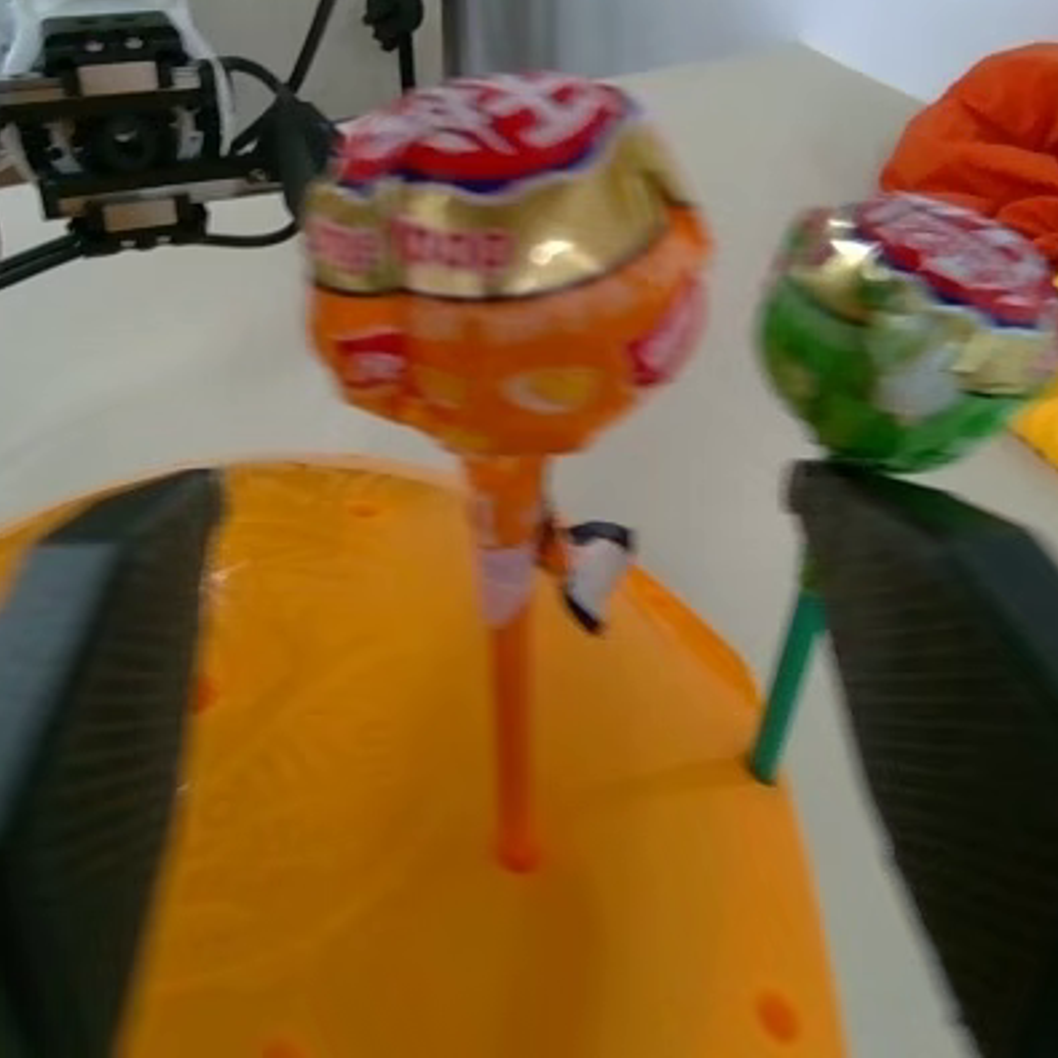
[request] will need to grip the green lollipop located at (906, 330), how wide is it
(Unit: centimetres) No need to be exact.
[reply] 3 centimetres.
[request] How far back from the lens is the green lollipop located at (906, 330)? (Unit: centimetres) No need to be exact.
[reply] 10 centimetres.
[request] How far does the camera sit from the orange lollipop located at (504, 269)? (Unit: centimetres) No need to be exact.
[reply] 9 centimetres.
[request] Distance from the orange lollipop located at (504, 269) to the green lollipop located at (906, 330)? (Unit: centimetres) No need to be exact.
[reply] 4 centimetres.
